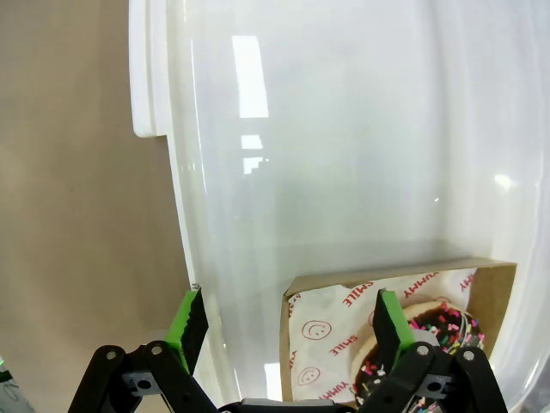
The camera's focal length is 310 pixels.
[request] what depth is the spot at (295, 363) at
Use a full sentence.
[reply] The distance between the lens and the spot at (295, 363) is 0.185 meters.
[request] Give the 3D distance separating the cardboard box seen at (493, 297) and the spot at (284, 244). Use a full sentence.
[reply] The estimated distance from the spot at (284, 244) to the cardboard box seen at (493, 297) is 0.140 meters.
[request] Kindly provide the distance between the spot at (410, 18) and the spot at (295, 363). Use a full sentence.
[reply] The distance from the spot at (410, 18) to the spot at (295, 363) is 0.219 meters.
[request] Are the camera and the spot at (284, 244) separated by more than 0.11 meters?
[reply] Yes.
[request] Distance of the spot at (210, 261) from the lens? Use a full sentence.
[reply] The spot at (210, 261) lies at roughly 0.168 meters from the camera.
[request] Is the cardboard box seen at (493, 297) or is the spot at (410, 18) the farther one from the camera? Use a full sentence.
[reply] Of the pair the cardboard box seen at (493, 297) and the spot at (410, 18), the one farther out is the cardboard box seen at (493, 297).
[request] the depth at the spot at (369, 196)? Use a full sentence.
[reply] The distance from the camera to the spot at (369, 196) comes out to 0.164 meters.
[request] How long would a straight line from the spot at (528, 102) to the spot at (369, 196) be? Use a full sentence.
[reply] The spot at (369, 196) lies at a distance from the spot at (528, 102) of about 0.134 meters.
